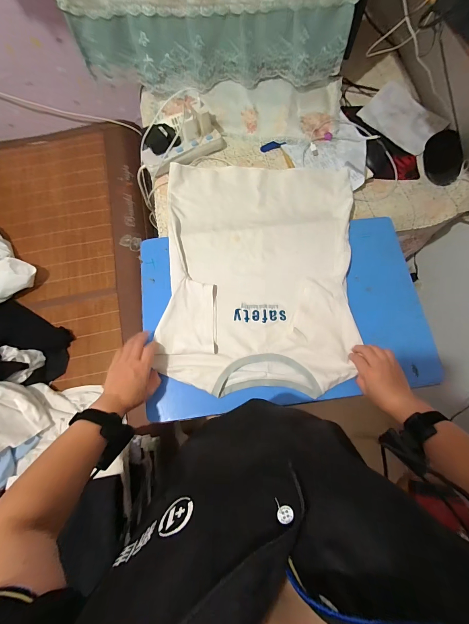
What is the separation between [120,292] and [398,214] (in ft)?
2.906

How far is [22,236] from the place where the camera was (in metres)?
1.034

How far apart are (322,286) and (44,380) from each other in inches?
34.31

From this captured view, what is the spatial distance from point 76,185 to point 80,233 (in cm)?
20.2

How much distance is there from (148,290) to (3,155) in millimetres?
1099

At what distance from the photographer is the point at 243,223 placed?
0.664 meters

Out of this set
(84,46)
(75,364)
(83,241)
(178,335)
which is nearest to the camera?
(178,335)

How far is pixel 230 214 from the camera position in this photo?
2.214 feet

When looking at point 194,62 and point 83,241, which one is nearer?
point 194,62

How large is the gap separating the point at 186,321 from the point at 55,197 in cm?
86.4

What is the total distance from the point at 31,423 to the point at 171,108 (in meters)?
0.947

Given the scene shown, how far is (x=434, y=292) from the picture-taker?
95.8cm

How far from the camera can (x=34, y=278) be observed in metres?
0.947

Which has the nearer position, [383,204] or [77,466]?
[77,466]

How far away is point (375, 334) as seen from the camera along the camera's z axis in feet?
2.045

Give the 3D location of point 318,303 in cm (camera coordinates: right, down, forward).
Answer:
(17.8, -1.8, 59.0)

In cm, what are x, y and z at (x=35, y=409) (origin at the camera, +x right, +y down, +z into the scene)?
(-55.6, 27.2, 77.5)

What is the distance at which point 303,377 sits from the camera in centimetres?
54.5

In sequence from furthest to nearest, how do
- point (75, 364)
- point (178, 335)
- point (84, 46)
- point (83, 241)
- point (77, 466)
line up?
point (83, 241)
point (75, 364)
point (84, 46)
point (178, 335)
point (77, 466)

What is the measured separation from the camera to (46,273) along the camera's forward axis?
96.9cm

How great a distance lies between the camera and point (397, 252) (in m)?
0.637

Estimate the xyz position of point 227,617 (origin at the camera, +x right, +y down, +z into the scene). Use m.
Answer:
(-0.003, 0.140, 0.127)

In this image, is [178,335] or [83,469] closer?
[83,469]
